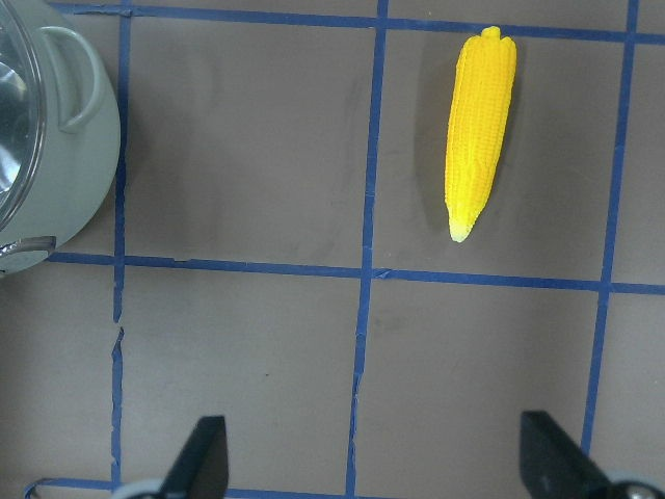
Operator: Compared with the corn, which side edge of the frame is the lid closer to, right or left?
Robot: Left
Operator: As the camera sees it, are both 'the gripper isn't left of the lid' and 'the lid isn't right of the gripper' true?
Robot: Yes
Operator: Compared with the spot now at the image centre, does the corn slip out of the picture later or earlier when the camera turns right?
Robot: Later
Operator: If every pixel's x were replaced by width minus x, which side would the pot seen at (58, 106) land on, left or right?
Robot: Right
